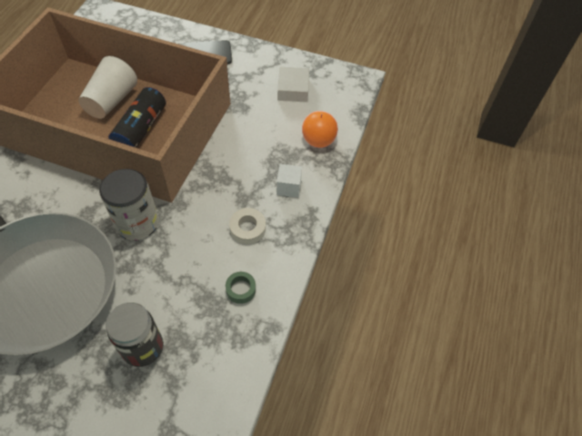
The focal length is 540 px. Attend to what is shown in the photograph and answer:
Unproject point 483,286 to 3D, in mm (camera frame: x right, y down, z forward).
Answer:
(642, 229, 1800)

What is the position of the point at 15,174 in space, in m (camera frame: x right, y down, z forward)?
(-0.501, -0.079, 0.981)

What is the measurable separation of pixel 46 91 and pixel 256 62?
43.4 cm

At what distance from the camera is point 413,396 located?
1599 millimetres

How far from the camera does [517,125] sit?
2033mm

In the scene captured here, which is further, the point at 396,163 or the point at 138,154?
the point at 396,163

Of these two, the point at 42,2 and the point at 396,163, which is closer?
the point at 396,163

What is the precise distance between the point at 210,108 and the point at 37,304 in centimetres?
44.5

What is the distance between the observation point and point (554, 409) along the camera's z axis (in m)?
1.59

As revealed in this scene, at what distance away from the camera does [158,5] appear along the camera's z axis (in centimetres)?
254.2

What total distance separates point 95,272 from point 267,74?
0.55 meters

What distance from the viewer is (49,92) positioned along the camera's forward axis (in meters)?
1.09

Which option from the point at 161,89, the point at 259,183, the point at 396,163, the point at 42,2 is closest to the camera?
the point at 259,183

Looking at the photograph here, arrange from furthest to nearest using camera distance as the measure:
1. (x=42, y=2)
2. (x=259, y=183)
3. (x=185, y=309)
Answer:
1. (x=42, y=2)
2. (x=259, y=183)
3. (x=185, y=309)

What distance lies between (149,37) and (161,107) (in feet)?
0.43

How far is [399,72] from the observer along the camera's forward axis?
7.696ft

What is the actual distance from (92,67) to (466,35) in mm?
1903

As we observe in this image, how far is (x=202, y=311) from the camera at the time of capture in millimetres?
850

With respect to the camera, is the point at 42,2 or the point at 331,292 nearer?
the point at 331,292

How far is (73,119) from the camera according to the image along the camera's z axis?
41.46 inches

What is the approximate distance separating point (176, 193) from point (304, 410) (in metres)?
0.89

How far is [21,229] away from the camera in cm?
88.4

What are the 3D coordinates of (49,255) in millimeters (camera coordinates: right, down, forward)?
(-399, 62, 890)
